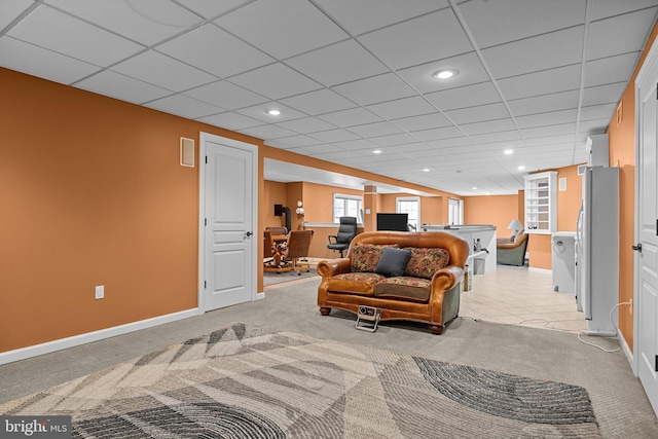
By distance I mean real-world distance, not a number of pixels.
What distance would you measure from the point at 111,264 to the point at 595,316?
15.9ft

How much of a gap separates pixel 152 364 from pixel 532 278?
724 centimetres

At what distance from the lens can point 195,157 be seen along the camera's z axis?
14.9 ft

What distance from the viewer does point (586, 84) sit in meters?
3.25

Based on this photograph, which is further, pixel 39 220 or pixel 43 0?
pixel 39 220

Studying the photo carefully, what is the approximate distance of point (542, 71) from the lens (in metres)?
2.98

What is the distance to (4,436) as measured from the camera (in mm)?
1925

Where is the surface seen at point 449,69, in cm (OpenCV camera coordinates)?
(98, -121, 298)

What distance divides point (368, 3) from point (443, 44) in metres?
0.74

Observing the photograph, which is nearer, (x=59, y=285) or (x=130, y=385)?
(x=130, y=385)

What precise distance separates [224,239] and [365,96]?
2605mm

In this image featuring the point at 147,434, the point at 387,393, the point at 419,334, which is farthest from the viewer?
the point at 419,334

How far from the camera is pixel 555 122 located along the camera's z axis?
4.51 metres

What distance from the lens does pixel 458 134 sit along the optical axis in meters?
5.10

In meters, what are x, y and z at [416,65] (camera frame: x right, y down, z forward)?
(0.69, -1.22, 2.91)

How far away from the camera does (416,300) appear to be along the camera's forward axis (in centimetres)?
387

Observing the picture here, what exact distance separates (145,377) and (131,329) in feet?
4.47

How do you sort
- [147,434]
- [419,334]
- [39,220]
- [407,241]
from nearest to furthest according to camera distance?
[147,434] → [39,220] → [419,334] → [407,241]

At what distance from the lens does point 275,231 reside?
9.90 meters

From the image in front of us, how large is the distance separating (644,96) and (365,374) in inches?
107

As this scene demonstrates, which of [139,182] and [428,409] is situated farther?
[139,182]

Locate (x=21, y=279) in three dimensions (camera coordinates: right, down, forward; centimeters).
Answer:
(-256, 50, 307)

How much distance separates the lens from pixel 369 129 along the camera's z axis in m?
4.89
